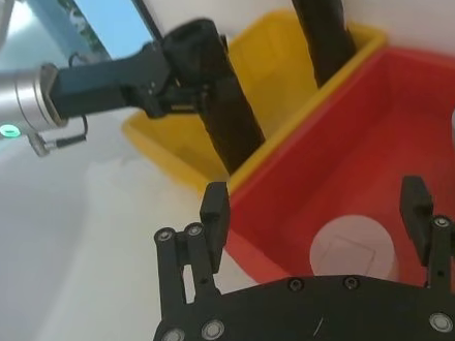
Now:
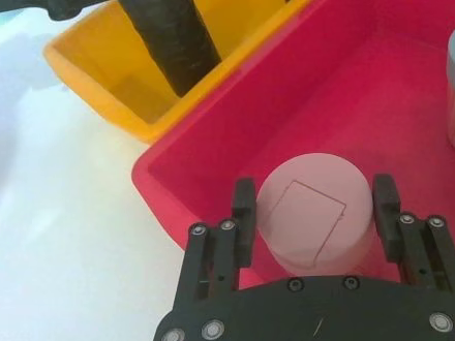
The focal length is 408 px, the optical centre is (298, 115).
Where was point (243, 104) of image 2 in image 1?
[290, 168]
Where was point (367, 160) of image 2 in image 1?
[392, 213]
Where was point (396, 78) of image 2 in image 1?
[411, 145]
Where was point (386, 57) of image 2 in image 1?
[401, 128]
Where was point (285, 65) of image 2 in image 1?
[322, 136]
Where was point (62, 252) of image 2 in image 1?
[132, 298]
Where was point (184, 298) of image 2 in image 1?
on the gripper
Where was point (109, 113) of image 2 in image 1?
[182, 176]
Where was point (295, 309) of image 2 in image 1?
on the gripper
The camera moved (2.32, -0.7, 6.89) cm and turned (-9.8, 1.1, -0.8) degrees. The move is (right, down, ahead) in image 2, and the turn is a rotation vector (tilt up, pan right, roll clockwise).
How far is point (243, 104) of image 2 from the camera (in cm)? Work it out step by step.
Match in image 1: (290, 168)
Lens distortion: small
Without the rotation = (290, 168) rotated by (9.8, -1.1, 0.8) degrees = (282, 98)
Shift in x = 282 − 243 = 39 px
Pixels from centre = 282 − 298 = -16 px
Depth = (focal length × move right − pixels from centre × move ahead) / shift = (408 × 2.32 − (-16) × 6.89) / 39 = (946.56 − (-110.24)) / 39 = 1056.8 / 39 = 27.1 cm
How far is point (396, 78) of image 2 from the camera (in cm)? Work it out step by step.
Match in image 1: (411, 145)
Lens distortion: small
Without the rotation = (411, 145) rotated by (9.8, -1.1, 0.8) degrees = (403, 77)
Shift in x = 403 − 396 = 7 px, too small to triangulate
Depth by eye ≈ 31.7 cm
